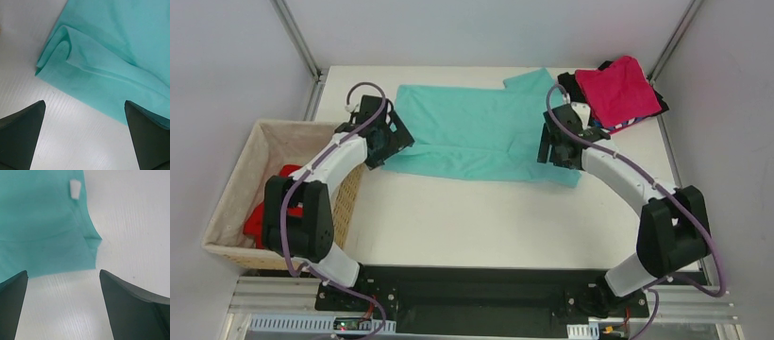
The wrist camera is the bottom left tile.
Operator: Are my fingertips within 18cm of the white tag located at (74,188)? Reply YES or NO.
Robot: YES
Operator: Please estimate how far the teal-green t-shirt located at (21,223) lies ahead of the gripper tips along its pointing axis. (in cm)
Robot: 10.1
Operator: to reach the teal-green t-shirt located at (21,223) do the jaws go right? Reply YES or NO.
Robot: NO
